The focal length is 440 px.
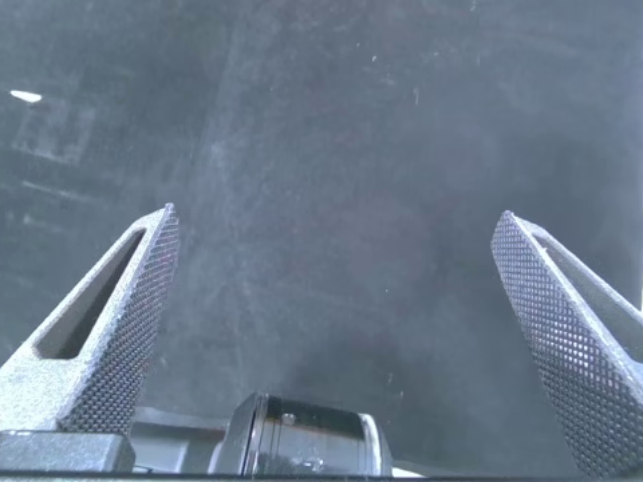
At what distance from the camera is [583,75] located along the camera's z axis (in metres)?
0.36

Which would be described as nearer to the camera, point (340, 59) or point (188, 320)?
point (188, 320)

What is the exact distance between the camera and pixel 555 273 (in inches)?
4.12

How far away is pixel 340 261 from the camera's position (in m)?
0.31

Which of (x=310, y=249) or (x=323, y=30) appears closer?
(x=310, y=249)

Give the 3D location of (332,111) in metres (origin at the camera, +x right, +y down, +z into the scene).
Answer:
(0.008, -0.099, 0.334)

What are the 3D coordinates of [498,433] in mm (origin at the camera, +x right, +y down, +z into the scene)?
(123, 133, 304)

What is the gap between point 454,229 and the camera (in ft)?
1.07

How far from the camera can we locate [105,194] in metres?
0.30

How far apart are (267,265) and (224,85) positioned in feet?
0.47

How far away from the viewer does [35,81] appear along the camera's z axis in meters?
0.31

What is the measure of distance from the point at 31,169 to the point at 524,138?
37.0cm

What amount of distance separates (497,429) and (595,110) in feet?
0.86

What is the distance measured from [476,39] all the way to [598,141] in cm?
12.7

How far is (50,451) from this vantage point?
0.06 m

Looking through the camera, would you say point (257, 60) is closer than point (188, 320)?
No

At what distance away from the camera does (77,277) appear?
0.29m

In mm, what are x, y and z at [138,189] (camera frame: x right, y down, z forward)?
(-131, -37, 307)

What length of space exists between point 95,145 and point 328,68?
18.5 cm

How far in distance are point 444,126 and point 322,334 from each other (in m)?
0.18

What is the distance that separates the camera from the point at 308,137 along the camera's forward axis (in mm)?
328
